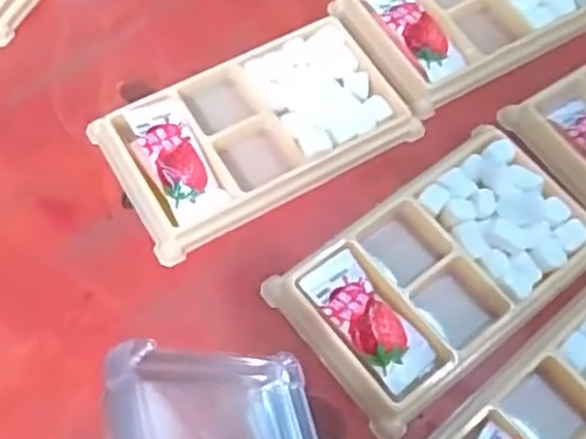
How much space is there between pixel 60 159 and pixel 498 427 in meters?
0.22

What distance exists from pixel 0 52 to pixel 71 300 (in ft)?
0.45

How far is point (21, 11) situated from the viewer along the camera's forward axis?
1.155 feet

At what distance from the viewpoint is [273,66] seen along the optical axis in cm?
34.7

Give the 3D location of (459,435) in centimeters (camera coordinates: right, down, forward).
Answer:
(6.3, 8.2, 28.0)

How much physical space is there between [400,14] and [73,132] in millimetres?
170

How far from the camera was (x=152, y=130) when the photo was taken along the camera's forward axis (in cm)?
31.6

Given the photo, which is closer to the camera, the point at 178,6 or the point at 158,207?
the point at 158,207

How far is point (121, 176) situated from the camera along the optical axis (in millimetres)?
321

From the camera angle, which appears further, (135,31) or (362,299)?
(135,31)

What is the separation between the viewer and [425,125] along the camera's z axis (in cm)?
35.2

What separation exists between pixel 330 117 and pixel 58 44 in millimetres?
140

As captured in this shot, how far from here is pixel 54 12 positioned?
35.8 centimetres

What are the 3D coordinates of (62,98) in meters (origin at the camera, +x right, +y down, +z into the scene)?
(-0.110, -0.058, 0.339)

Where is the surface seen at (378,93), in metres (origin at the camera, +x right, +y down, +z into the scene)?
(0.040, -0.060, 0.347)

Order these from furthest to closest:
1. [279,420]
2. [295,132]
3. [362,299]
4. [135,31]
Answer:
[135,31] > [295,132] > [362,299] > [279,420]

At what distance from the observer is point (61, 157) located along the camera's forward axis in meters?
0.33

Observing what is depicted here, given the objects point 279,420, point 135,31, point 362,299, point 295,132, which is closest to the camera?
point 279,420

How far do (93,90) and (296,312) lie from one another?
0.485ft

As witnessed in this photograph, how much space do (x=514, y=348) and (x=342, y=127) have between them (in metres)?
0.12

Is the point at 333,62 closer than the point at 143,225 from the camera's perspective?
No

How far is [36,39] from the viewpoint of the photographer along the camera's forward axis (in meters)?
0.35

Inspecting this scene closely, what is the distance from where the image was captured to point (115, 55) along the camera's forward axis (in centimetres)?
35.4
